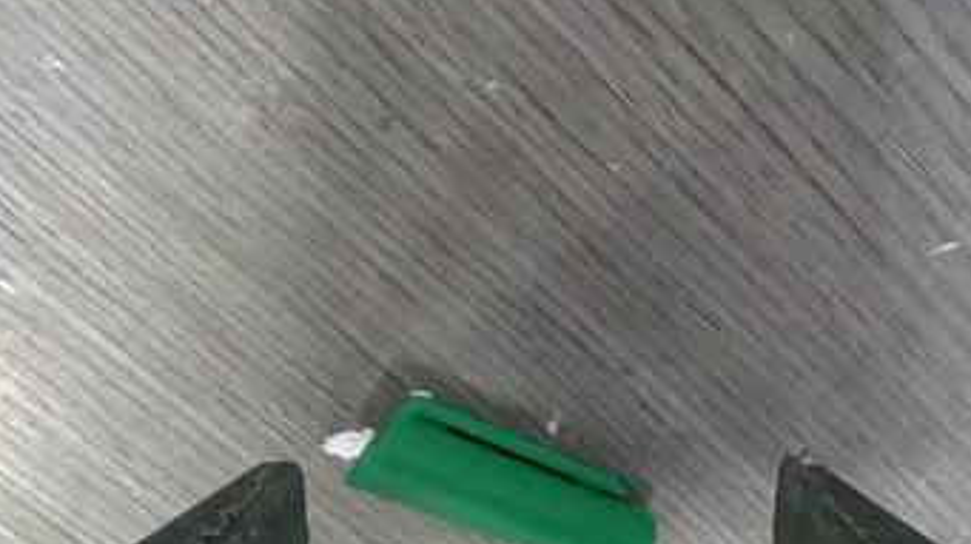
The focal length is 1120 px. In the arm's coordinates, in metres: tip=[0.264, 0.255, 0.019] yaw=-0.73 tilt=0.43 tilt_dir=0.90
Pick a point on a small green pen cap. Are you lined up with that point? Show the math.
Small green pen cap: at (437, 459)
Going straight down, the gripper lands at: (529, 474)
Offset right in the image ≈ -0.013 m
Offset up in the image ≈ 0.004 m
Image right, in the arm's axes = (cos(yaw), sin(yaw)) = (cos(-0.73), sin(-0.73)) = (0.745, -0.667)
Image up, in the arm's axes = (-sin(yaw), cos(yaw)) = (0.667, 0.745)
Move = offset right × image right + offset up × image up = -0.013 × (0.745, -0.667) + 0.004 × (0.667, 0.745) = (-0.007, 0.012) m
Goal = tip + move = (0.264, 0.255) + (-0.007, 0.012) = (0.257, 0.267) m
Length of the move = √((-0.007)² + 0.012²) = 0.014 m
Lined up (within 0.02 m)? 0.014 < 0.02, so yes
